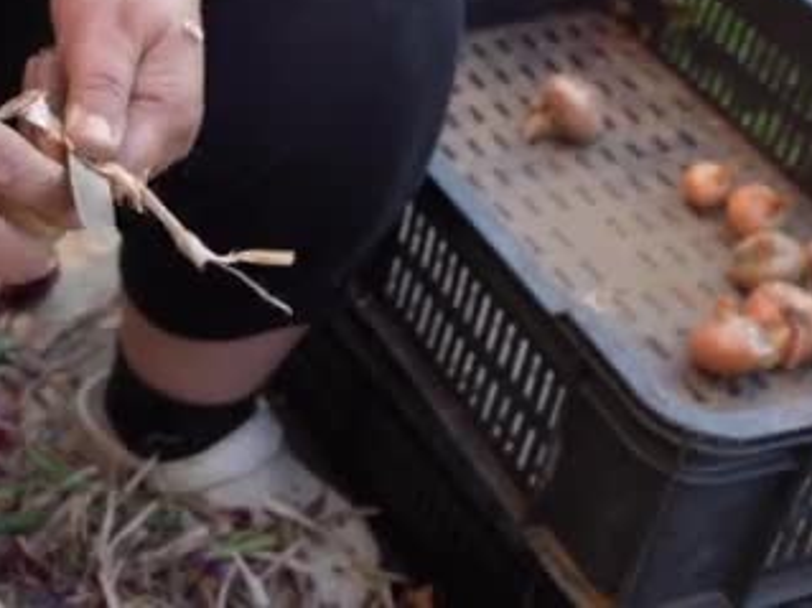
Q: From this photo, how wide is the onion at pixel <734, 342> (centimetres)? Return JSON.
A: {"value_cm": 3.6}
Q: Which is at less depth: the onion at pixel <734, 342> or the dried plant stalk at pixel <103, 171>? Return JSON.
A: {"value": "dried plant stalk"}
